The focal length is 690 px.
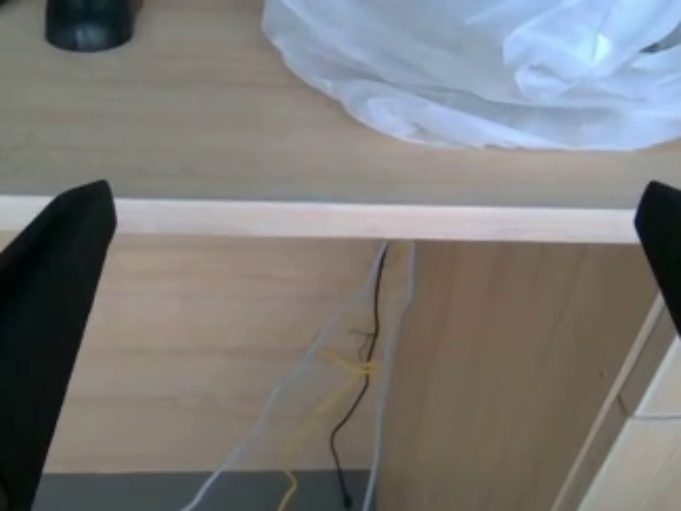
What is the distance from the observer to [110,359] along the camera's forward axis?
1.045 metres

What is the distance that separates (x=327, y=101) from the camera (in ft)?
1.219

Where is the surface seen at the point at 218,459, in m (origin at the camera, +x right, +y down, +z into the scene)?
(-0.213, 0.359, 1.222)

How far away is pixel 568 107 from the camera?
332mm

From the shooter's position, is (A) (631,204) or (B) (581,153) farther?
(B) (581,153)

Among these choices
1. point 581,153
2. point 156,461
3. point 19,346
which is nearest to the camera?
point 19,346

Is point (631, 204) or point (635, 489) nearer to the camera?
point (631, 204)

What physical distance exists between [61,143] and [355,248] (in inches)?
25.10

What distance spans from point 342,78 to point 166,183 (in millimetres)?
113

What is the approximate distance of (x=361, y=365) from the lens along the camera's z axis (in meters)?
1.050

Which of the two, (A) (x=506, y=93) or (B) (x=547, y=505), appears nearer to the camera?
(A) (x=506, y=93)

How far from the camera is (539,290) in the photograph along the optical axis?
53.1 cm

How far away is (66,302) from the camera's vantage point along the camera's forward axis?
0.354ft

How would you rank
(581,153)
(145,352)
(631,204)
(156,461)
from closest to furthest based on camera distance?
1. (631,204)
2. (581,153)
3. (145,352)
4. (156,461)

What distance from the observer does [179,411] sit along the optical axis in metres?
1.134

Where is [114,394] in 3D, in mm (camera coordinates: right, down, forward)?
(-359, 222, 1099)

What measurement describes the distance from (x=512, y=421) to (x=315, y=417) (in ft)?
1.960

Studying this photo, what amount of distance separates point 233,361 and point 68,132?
769mm

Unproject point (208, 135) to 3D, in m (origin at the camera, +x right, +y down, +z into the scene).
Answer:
(-0.064, -0.058, 0.334)

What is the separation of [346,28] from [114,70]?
0.136 metres

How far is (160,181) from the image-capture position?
301mm

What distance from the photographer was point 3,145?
0.313 meters

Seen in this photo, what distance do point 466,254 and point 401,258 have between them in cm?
23.0
